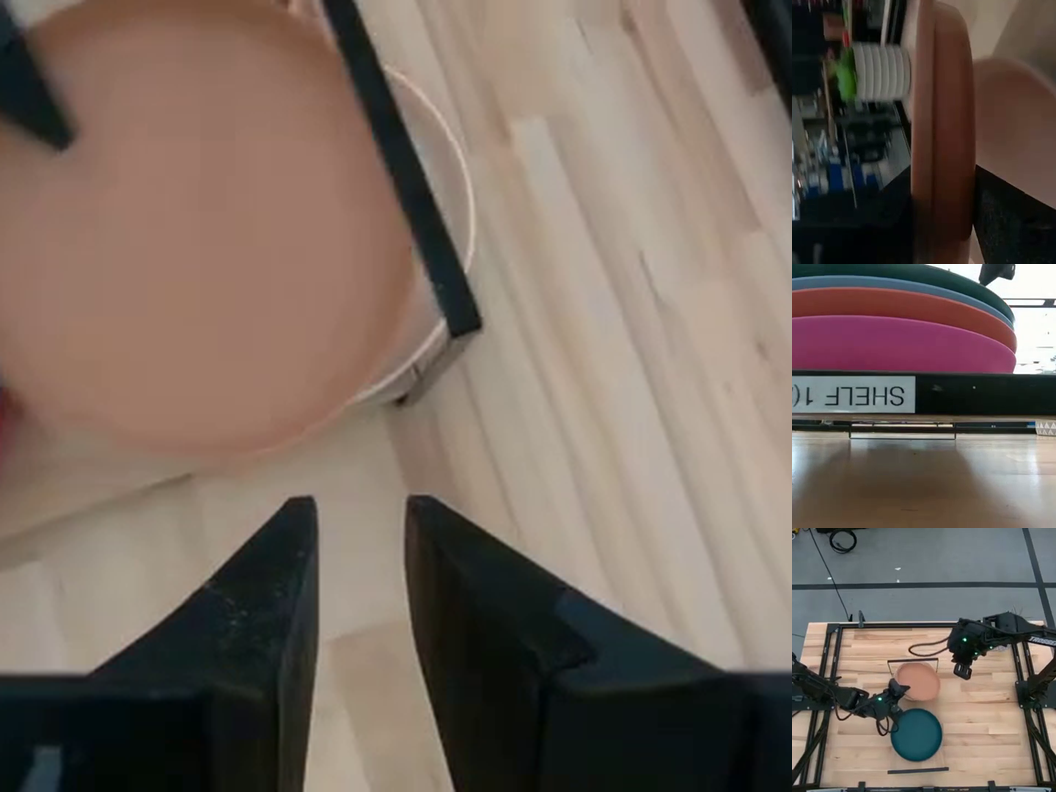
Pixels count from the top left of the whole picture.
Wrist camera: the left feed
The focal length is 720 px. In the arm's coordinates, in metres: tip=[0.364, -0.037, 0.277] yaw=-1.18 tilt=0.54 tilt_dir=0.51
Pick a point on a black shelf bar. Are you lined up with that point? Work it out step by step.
Black shelf bar: at (399, 179)
Spot straight below the gripper: (355, 527)
Gap right in the image ≈ 0.014 m
Gap up in the image ≈ 0.111 m
Image right, in the arm's axes = (cos(yaw), sin(yaw)) = (cos(-1.18), sin(-1.18)) = (0.381, -0.925)
Image up, in the arm's axes = (-sin(yaw), cos(yaw)) = (0.925, 0.381)
Move = gap right · image right + gap up · image up = 0.014 · (0.381, -0.925) + 0.111 · (0.925, 0.381) = (0.108, 0.029) m
Goal = tip + move = (0.364, -0.037) + (0.108, 0.029) = (0.472, -0.008) m
Length of the move = √(0.108² + 0.029²) = 0.112 m
Lined up (within 0.02 m)? 0.112 ≥ 0.02, so no
